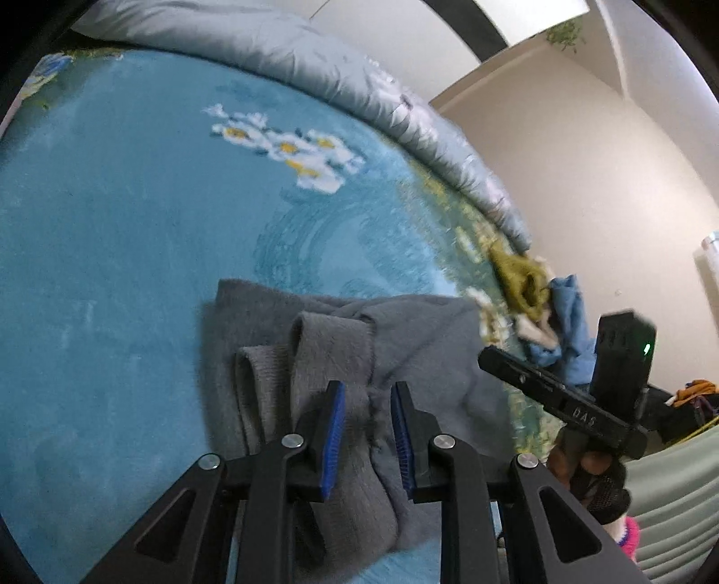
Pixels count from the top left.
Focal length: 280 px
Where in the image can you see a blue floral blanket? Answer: 135,225
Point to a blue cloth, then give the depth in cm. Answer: 566,324, 52 cm
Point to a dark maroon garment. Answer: not found
